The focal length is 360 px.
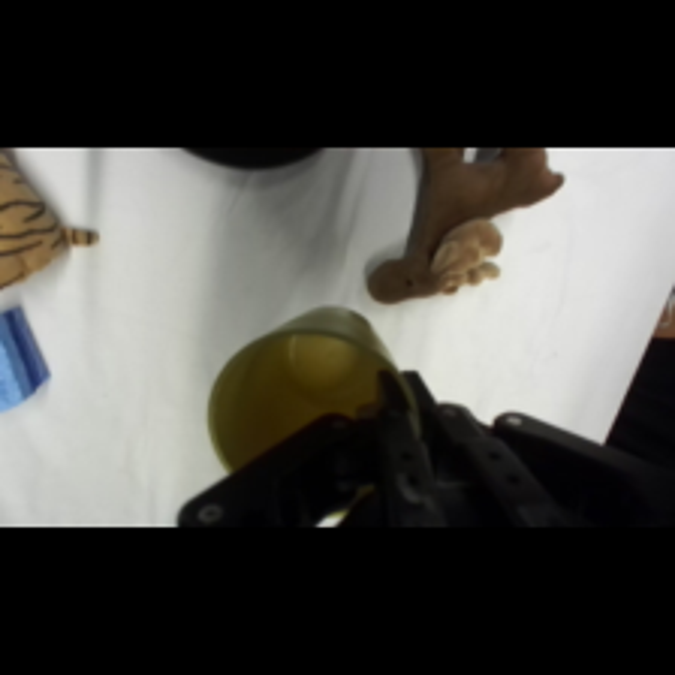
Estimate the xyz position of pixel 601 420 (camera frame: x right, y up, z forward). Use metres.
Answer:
(0.371, -0.111, 0.515)

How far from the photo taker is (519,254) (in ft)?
1.303

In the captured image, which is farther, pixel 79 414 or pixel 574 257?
pixel 574 257

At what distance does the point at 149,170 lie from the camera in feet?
0.953

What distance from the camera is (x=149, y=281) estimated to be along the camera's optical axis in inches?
12.50

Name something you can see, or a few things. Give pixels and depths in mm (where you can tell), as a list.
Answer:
- black bowl (248, 155)
- yellow cup (287, 399): 193 mm

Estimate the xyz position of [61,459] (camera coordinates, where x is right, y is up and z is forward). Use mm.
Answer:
(-266, -113, 351)

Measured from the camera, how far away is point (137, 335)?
33.0cm

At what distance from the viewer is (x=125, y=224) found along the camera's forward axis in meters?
0.299

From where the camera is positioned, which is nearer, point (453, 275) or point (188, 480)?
point (453, 275)

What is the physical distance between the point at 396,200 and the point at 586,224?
228mm

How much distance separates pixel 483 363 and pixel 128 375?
379mm

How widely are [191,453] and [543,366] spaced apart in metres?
0.426

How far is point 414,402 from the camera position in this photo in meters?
0.125

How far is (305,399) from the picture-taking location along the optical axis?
203 millimetres

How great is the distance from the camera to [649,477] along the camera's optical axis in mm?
91

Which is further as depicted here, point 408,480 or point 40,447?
point 40,447

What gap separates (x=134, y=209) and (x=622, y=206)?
50.0 centimetres
